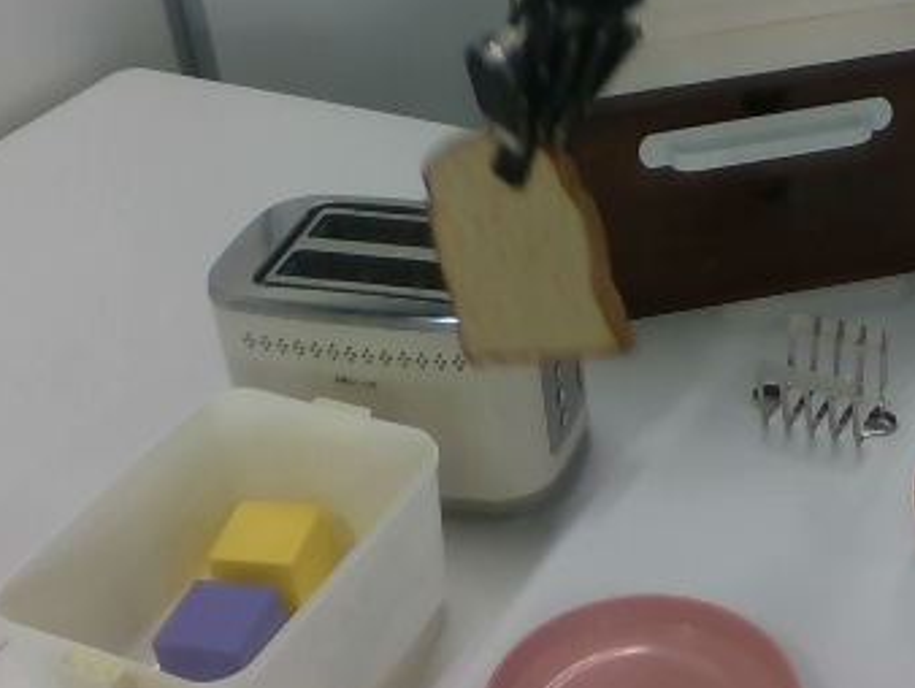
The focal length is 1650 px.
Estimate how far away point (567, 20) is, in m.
0.882
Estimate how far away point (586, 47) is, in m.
0.909
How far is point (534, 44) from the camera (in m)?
0.872
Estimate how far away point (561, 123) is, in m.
0.939
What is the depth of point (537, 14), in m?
0.865
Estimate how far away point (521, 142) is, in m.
0.927
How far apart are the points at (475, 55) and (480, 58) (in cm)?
0.3
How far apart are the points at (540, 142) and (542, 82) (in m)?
0.050
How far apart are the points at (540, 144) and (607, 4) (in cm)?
11.8
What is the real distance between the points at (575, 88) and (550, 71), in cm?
3.0
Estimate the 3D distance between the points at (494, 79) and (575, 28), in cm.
5.9
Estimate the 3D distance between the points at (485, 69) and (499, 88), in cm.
1.2
